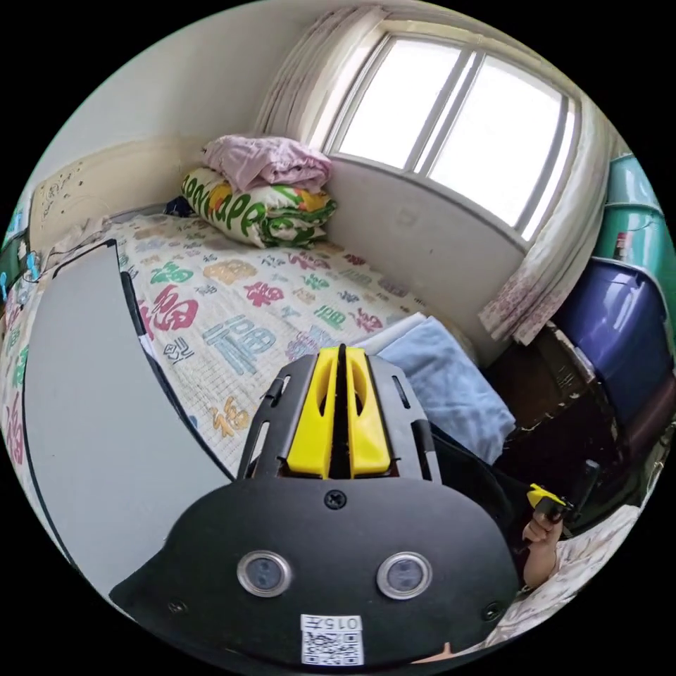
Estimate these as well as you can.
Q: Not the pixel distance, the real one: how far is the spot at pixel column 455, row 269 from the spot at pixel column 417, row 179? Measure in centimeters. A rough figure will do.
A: approximately 68 centimeters
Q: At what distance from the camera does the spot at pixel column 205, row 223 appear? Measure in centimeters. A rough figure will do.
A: approximately 120 centimeters
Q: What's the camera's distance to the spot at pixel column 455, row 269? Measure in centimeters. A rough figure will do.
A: approximately 117 centimeters
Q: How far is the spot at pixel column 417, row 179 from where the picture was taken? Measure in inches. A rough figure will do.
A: approximately 40 inches
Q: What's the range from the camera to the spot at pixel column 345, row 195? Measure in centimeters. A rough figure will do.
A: approximately 130 centimeters
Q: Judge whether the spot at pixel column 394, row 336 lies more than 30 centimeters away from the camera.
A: yep
